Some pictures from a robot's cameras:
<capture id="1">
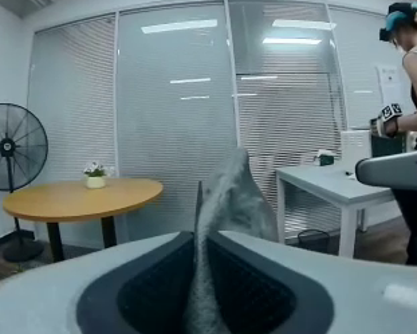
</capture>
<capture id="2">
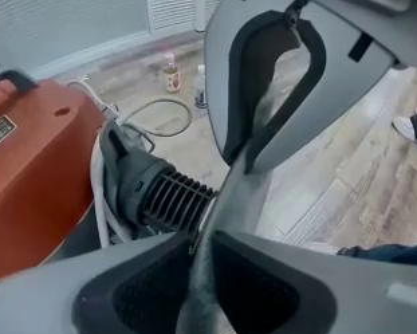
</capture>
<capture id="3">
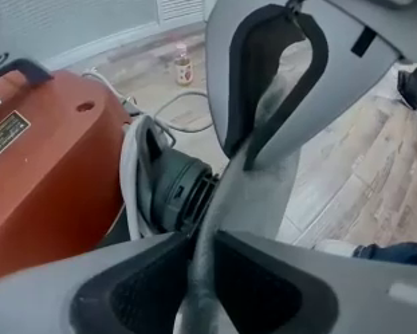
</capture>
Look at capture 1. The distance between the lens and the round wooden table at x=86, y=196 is 1.04 meters.
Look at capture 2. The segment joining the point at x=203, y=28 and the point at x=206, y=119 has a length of 1.00 meters.
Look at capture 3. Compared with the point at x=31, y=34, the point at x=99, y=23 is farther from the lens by 0.20 meters.
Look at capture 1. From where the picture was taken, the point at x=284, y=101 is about 1.70 meters away.
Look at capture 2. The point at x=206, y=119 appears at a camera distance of 0.76 meters.
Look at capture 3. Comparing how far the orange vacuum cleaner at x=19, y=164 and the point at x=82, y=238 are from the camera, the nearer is the orange vacuum cleaner at x=19, y=164.
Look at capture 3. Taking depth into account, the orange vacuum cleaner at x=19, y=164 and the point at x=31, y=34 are 1.19 meters apart.
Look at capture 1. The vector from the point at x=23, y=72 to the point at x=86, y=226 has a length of 1.74 meters.
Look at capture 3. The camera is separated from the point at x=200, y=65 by 0.92 meters.
